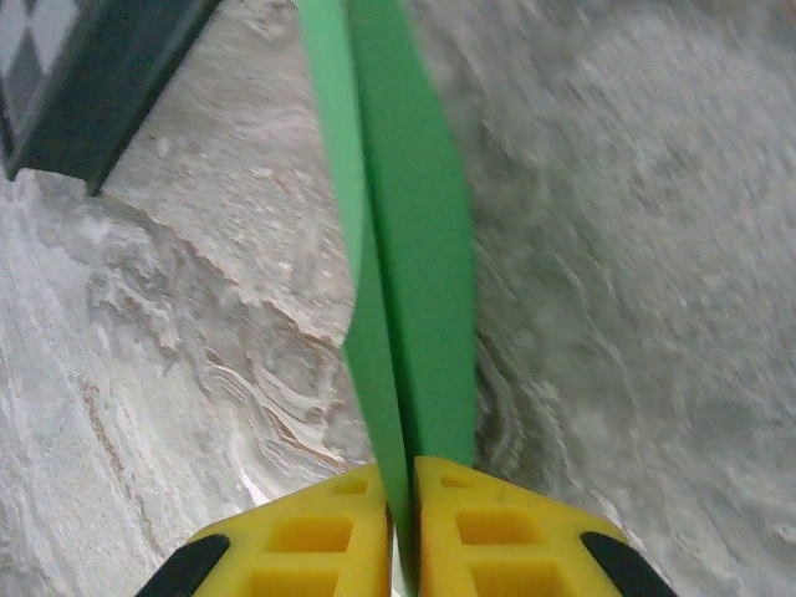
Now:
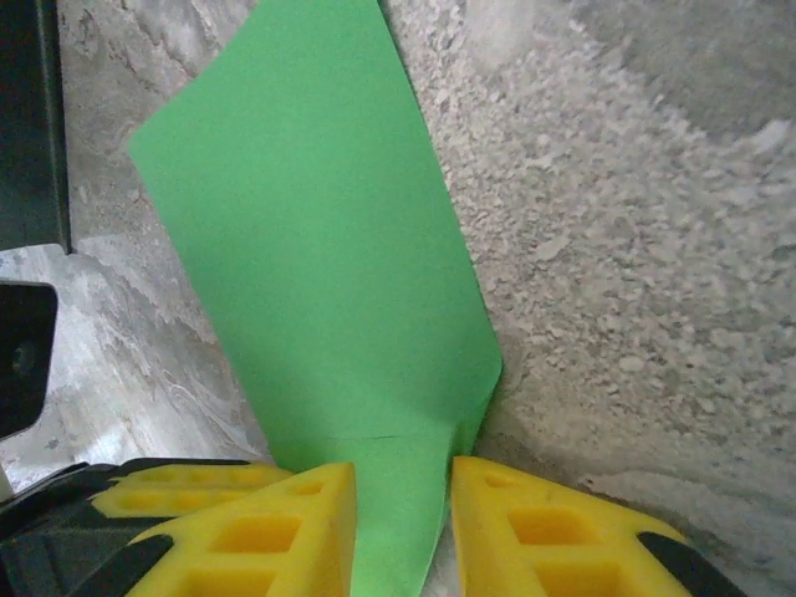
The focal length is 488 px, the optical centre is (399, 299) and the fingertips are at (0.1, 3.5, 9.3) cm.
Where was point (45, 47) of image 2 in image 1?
[198, 7]
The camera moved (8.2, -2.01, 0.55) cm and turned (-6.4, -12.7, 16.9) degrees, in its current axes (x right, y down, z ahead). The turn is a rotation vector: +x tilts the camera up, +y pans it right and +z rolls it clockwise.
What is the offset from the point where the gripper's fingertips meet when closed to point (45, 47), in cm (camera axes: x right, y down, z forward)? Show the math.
Same point in image 1: (198, 7)
Lens distortion: small
With the camera's turn undone = (198, 7) rotated by (6.4, 12.7, -16.9) degrees = (225, 13)
Shift in x = 225 - 45 = 180 px
Pixels from centre = 225 - 399 = -174 px
Depth = (focal length * move right - pixels from centre * move ahead) / shift = (488 * 8.2 - (-174) * 0.55) / 180 = (4001.6 - (-95.7)) / 180 = 4097.3 / 180 = 22.8 cm
Right of the camera: about -16.8 cm
Down from the camera: about -11.9 cm
Offset = (right, down, depth) - fingertips = (-16.8, -11.9, 22.8) - (0.1, 3.5, 9.3) = (-16.9, -15.4, 13.5) cm
If I closed now, would that point be between the fingertips? no
